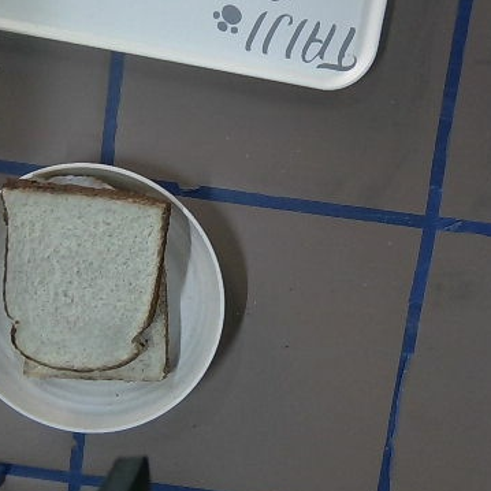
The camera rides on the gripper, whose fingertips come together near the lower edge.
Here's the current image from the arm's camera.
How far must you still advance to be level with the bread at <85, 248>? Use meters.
about 0.284 m
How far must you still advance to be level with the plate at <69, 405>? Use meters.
about 0.319 m
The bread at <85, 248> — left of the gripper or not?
yes
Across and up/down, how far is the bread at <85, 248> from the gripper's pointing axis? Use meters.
0.157 m left and 0.025 m up
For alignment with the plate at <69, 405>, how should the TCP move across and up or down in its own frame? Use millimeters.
185 mm left and 101 mm down
